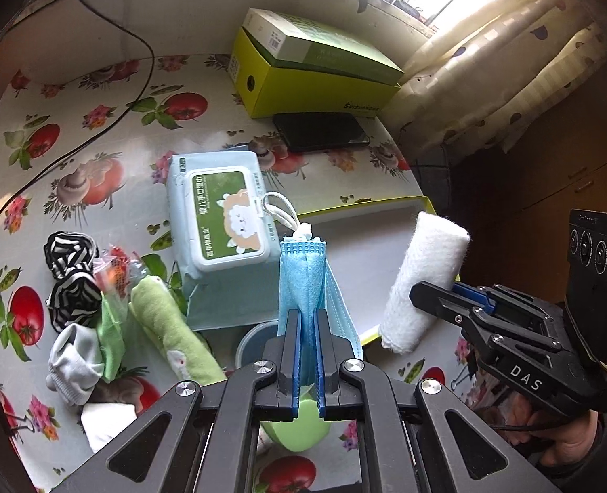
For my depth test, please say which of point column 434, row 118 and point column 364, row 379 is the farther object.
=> Point column 434, row 118
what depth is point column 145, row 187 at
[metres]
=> Approx. 0.240 m
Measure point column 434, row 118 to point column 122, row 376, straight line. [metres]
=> Approx. 0.692 m
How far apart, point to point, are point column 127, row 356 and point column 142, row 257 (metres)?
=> Approx. 0.103 m
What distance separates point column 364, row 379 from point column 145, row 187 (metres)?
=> Approx. 0.287 m
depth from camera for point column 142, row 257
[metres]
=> Approx. 0.218 m
